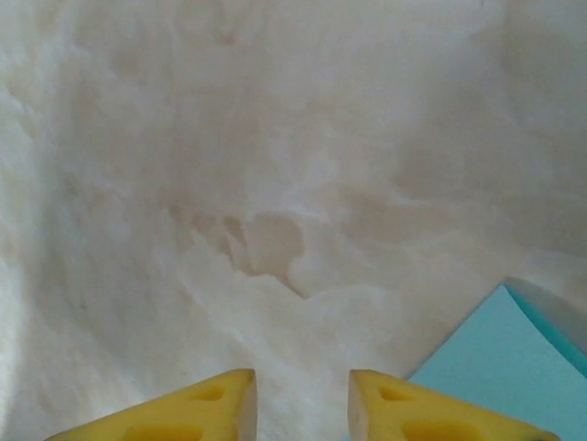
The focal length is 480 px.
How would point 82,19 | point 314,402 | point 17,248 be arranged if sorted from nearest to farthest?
point 314,402
point 82,19
point 17,248

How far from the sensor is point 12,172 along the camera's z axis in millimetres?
321

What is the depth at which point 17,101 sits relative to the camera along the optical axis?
301mm

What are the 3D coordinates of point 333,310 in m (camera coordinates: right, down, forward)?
(0.013, 0.030, 0.159)

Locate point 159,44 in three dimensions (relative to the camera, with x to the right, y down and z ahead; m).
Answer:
(-0.057, -0.074, 0.200)

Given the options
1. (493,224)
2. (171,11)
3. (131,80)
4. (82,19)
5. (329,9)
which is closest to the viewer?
(493,224)

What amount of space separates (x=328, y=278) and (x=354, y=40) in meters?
0.075

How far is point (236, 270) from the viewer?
187 millimetres

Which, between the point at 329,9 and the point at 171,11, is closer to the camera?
the point at 329,9

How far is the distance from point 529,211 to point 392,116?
0.045m

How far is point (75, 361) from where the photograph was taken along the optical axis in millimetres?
295

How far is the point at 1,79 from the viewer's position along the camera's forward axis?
312mm

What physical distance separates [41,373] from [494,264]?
0.324m

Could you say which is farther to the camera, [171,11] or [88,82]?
[88,82]

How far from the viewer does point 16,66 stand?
0.971 ft

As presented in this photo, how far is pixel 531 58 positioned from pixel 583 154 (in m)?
0.025

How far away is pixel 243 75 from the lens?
0.561ft

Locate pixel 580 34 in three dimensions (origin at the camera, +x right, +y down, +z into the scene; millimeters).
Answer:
(64, -41, 103)

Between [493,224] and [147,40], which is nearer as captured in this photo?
[493,224]

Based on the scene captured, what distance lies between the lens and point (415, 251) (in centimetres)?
13.6

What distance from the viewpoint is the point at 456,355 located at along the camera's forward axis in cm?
13.1

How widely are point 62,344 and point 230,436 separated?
0.916ft

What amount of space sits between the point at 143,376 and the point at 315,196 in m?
0.148
